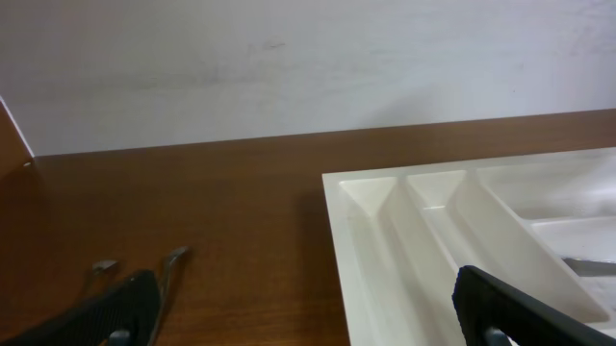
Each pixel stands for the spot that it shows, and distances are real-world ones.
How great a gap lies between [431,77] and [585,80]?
0.989 ft

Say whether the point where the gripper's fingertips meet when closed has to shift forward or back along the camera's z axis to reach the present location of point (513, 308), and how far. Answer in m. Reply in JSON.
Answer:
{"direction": "back", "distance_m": 0.026}

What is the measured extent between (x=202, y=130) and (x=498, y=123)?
1.877ft

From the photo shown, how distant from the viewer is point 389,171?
0.380 metres

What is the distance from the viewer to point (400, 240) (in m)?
0.344

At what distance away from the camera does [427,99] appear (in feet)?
1.962

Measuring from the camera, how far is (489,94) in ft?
1.960

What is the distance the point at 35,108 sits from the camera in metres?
0.586

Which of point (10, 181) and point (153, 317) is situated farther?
point (10, 181)

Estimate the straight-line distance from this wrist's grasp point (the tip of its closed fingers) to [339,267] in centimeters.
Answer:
16.8

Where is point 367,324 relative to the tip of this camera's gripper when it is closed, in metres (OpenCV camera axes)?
(0.040, 0.069, 0.117)

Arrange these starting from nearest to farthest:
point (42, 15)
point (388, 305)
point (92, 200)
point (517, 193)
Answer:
point (388, 305) → point (517, 193) → point (92, 200) → point (42, 15)

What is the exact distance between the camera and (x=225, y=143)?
1.992 feet

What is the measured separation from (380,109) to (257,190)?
30.0cm

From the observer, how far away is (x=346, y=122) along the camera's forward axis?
2.018 feet

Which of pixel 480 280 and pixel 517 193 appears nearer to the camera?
pixel 480 280

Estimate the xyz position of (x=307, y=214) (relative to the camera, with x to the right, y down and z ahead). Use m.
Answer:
(-0.002, 0.052, 0.397)

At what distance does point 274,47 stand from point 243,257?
0.374 m

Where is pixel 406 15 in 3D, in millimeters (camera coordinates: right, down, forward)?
(166, -269, 528)

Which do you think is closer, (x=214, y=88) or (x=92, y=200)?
(x=92, y=200)

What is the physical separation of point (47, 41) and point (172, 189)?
35.5cm

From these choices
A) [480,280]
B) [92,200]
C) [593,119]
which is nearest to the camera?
[480,280]

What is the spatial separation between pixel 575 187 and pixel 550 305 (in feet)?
0.720

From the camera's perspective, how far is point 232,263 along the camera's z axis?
1.095ft

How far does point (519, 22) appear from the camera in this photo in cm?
53.8

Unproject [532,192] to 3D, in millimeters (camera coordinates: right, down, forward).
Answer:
(278, 24, 385)

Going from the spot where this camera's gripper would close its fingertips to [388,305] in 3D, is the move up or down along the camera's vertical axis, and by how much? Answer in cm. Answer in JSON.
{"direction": "down", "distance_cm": 8.5}
